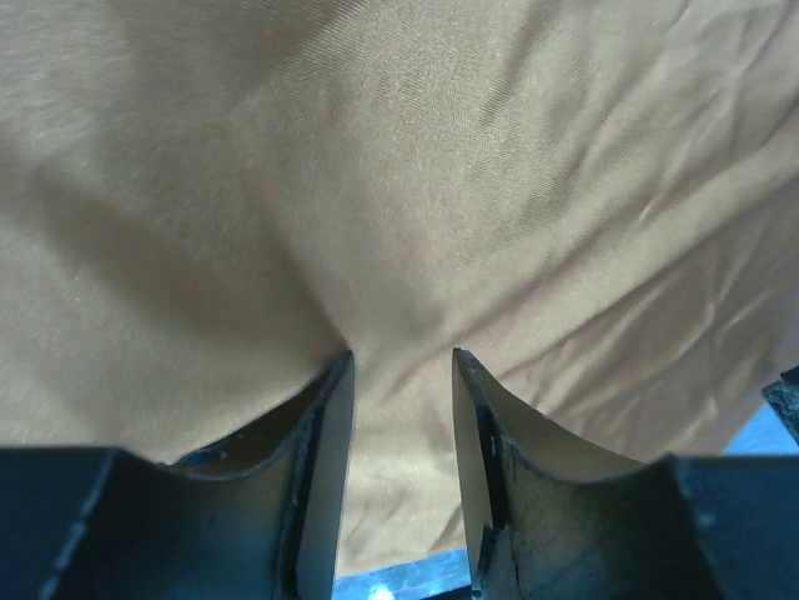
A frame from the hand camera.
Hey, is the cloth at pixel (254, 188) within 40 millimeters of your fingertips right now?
No.
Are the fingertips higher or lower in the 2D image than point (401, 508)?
Higher.
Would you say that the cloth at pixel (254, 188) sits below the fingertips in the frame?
No.
